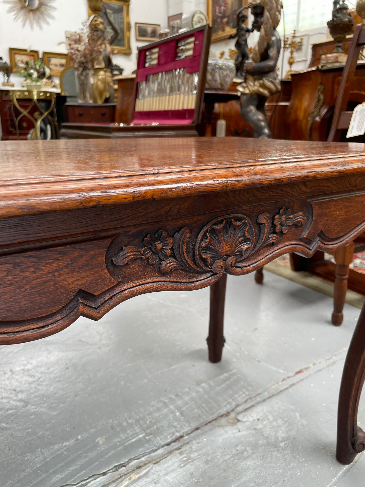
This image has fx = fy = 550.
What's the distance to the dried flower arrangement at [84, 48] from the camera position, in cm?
349.4cm
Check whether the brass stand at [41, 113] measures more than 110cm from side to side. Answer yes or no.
No
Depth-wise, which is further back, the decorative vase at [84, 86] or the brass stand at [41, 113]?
The brass stand
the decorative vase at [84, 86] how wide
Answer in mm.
109mm
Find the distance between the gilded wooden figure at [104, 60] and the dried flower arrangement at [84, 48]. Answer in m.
0.451m
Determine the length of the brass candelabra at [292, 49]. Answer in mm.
439mm
